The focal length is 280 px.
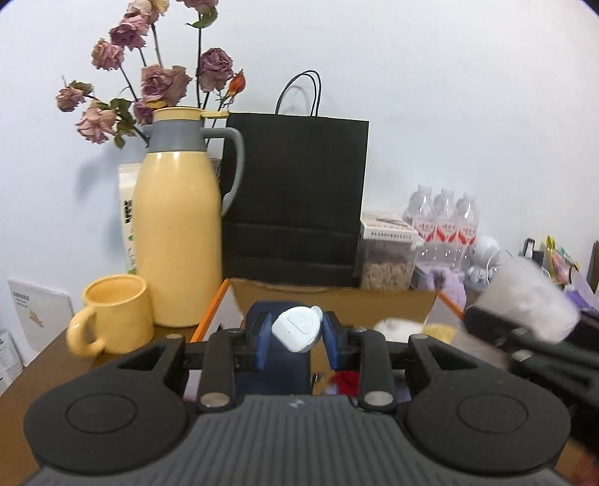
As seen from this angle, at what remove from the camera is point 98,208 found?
0.587 m

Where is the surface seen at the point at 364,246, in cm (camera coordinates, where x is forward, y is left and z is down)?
(49.9, -12.1, -0.5)

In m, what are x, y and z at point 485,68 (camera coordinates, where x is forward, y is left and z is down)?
(0.482, -0.484, -0.468)

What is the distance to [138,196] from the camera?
33.0cm

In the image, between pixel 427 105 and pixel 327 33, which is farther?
pixel 427 105

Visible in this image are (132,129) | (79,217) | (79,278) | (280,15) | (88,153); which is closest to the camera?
(132,129)

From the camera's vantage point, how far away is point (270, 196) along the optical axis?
0.484 metres

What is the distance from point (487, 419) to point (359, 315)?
0.372 metres

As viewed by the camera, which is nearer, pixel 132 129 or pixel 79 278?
pixel 132 129

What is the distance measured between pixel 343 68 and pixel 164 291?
0.550 meters

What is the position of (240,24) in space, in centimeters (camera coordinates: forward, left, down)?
(46.5, 12.9, -50.6)

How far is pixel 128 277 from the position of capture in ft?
1.153

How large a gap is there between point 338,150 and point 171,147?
271 millimetres

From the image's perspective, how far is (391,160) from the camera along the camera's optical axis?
22.35 inches

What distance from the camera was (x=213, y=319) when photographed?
0.300 m

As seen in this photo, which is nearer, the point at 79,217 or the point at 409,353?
the point at 409,353

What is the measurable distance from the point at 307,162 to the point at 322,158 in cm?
2.5

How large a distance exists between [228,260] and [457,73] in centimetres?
68.4

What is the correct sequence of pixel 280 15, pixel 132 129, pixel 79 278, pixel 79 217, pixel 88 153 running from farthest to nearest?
pixel 79 278 → pixel 79 217 → pixel 88 153 → pixel 280 15 → pixel 132 129

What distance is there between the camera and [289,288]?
395 millimetres

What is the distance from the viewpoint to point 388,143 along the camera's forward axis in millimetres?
556

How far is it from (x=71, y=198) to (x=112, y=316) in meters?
0.546

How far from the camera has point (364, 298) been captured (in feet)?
1.305
